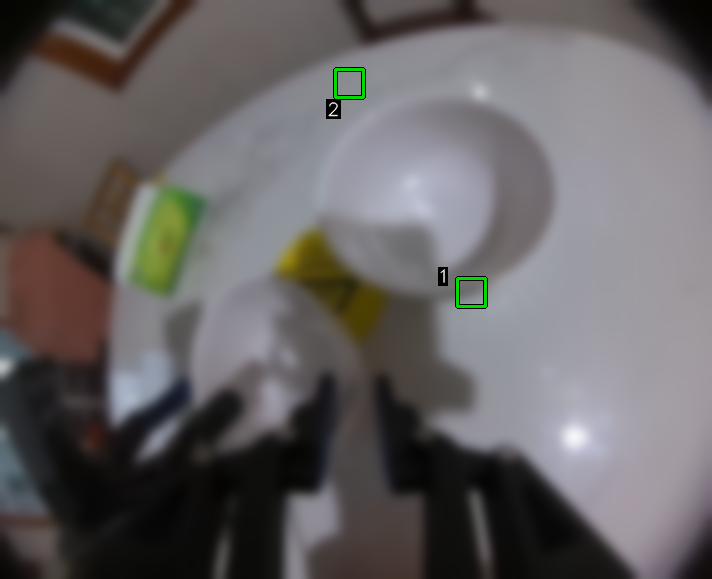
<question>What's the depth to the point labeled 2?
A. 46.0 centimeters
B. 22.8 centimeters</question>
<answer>B</answer>
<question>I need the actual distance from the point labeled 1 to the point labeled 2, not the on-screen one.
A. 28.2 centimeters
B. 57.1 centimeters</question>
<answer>A</answer>
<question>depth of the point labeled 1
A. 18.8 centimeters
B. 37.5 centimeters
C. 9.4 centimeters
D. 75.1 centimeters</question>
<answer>C</answer>
